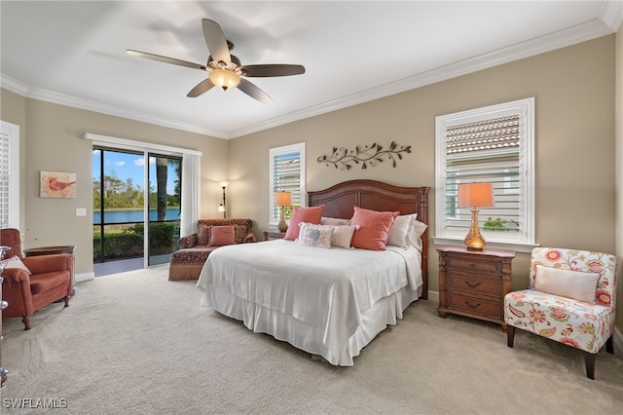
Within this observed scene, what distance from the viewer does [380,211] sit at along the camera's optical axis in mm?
3809

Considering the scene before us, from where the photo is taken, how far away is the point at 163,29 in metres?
2.58

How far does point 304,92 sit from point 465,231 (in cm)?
292

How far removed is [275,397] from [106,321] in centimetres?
227

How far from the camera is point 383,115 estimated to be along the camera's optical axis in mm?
3982

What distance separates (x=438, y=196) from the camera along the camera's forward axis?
3.47 meters

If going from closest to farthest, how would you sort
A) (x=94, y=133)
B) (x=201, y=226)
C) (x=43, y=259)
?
1. (x=43, y=259)
2. (x=94, y=133)
3. (x=201, y=226)

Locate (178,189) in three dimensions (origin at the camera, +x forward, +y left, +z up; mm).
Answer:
(5730, 2781, 377)

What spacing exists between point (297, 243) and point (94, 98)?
395cm

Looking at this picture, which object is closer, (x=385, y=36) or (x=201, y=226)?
(x=385, y=36)

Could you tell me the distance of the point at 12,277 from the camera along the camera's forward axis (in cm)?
263

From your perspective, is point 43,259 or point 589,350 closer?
point 589,350

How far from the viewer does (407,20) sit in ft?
8.16

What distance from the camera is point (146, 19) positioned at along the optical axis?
2445 millimetres

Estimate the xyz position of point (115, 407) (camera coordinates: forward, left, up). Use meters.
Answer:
(1.69, 1.21, -1.23)

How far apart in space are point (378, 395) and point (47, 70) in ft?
16.3

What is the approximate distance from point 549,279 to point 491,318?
63 cm

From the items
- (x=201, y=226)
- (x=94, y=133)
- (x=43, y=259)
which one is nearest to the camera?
(x=43, y=259)

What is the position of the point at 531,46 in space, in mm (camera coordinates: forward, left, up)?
(2836, -2273, 1669)

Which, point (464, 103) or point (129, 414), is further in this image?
point (464, 103)

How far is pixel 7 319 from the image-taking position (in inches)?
115

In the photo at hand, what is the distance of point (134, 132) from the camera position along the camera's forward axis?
5000 mm

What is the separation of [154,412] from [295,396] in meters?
0.86
